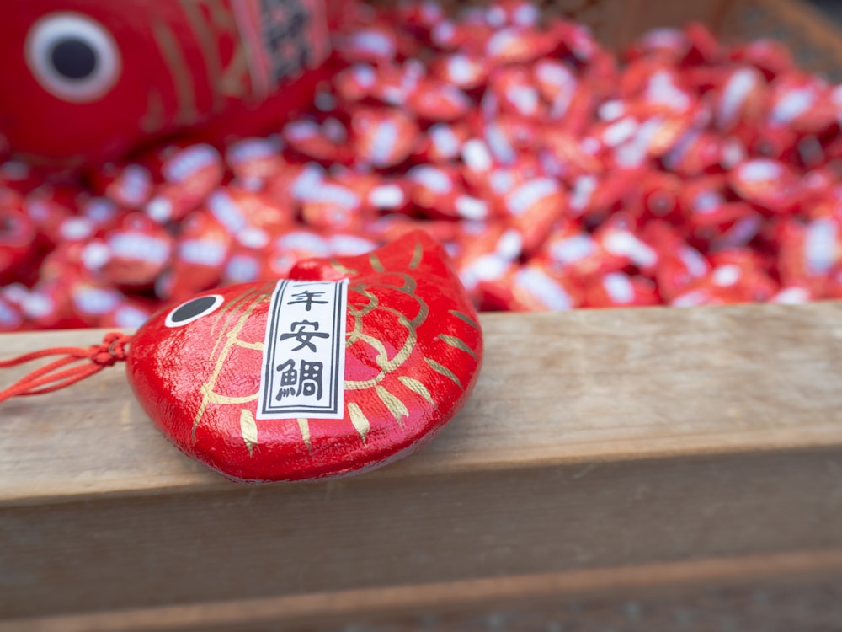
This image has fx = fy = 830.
Please compare the white eye ring on large ornament at <72, 56> and the white paper label at <304, 352> and say which is nearer to the camera. Answer in a sentence.
=> Of the white eye ring on large ornament at <72, 56> and the white paper label at <304, 352>, nearest the camera position is the white paper label.
I'm about to grab the white eye ring on large ornament at <72, 56>. How wide is it? Round it. Answer in a sentence.
=> The white eye ring on large ornament at <72, 56> is approximately 4 centimetres in width.
